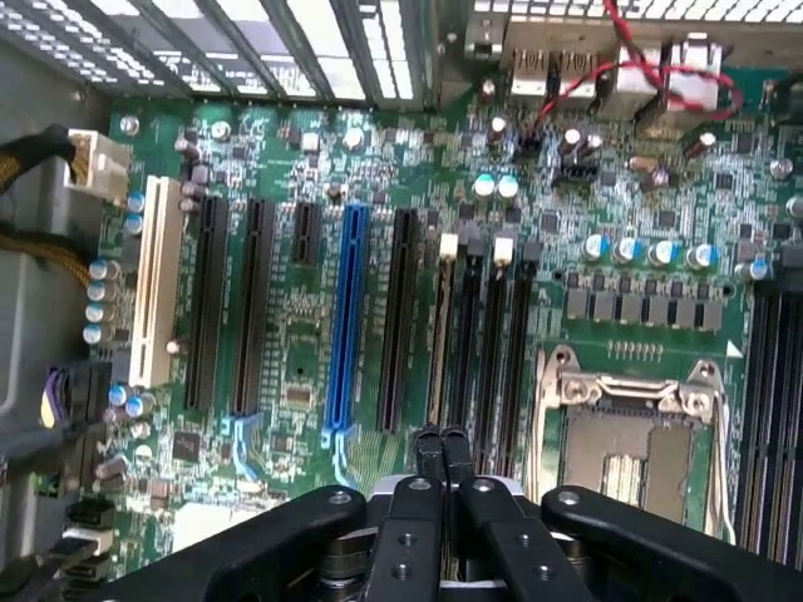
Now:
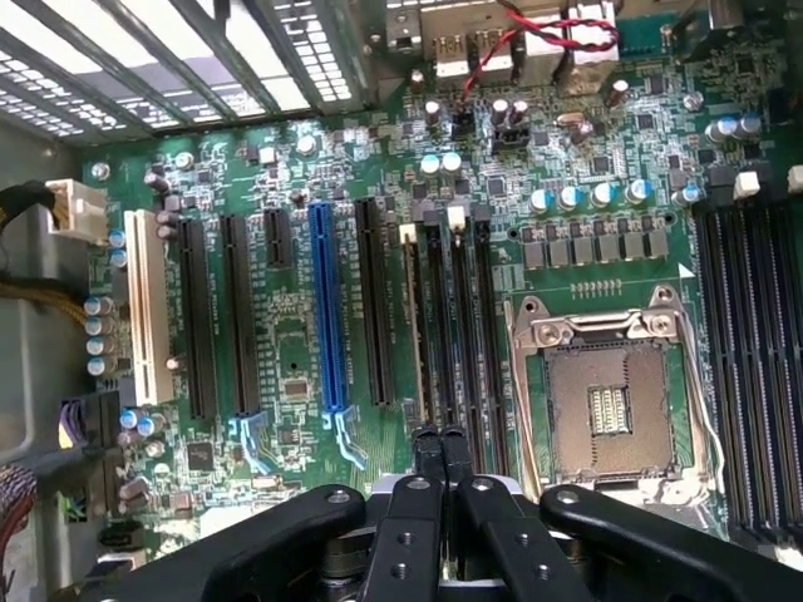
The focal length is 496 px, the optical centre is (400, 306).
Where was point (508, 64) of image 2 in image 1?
[591, 93]
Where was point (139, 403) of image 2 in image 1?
[132, 382]
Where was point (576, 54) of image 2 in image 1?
[670, 98]
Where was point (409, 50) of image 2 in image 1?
[486, 58]
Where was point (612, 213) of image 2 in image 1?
[668, 274]
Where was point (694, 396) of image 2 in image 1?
[716, 483]
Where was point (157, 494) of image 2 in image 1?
[135, 477]
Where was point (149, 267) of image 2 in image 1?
[165, 239]
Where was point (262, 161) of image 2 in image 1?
[304, 146]
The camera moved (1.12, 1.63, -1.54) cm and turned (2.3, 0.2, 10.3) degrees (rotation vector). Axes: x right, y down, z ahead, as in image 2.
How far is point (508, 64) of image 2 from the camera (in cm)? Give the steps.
Match in image 1: (591, 93)
Lens distortion: small
Without the rotation = (591, 93) rotated by (-2.3, -0.2, -10.3) degrees = (547, 87)
Parallax in x = 547 - 508 = 39 px
Pixels from centre = 547 - 400 = 147 px
Depth = (focal length * move right - pixels from centre * move ahead) / parallax = (496 * 1.12 - 147 * (-1.54)) / 39 = (555.52 - (-226.38)) / 39 = 781.9 / 39 = 20.0 cm
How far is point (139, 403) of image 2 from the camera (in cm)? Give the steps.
Match in image 1: (132, 382)
Lens distortion: small
Without the rotation = (132, 382) rotated by (-2.3, -0.2, -10.3) degrees = (147, 450)
Parallax in y = 450 - 403 = 47 px
Pixels from centre = 450 - 306 = 144 px
Depth = (focal length * move down - pixels from centre * move ahead) / parallax = (496 * 1.63 - 144 * (-1.54)) / 47 = (808.48 - (-221.76)) / 47 = 1030.24 / 47 = 21.9 cm
